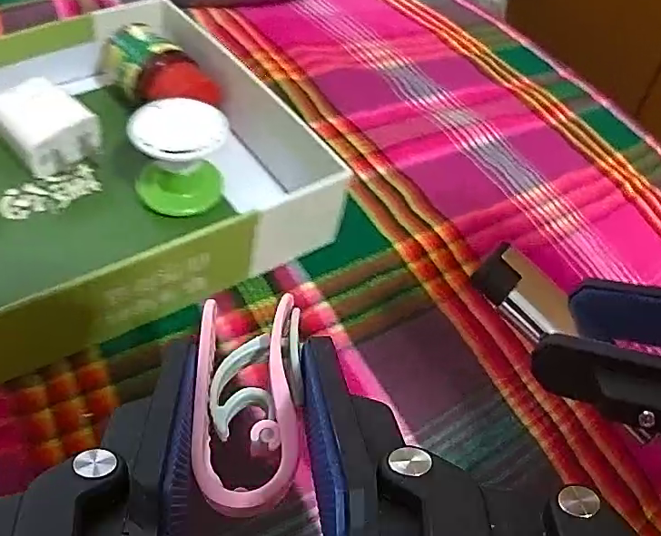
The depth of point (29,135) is 7 in.
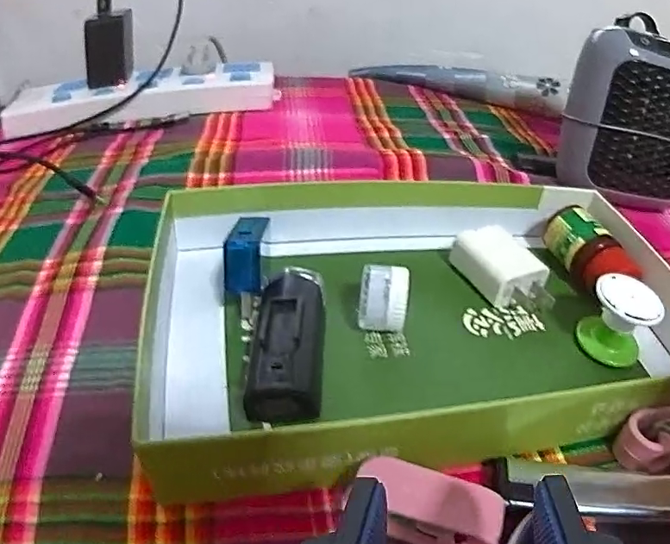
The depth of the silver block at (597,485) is 6 in.
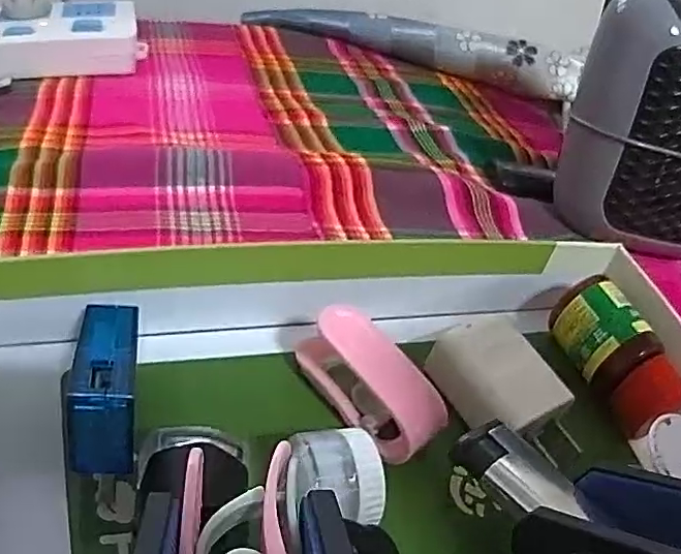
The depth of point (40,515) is 5 in.
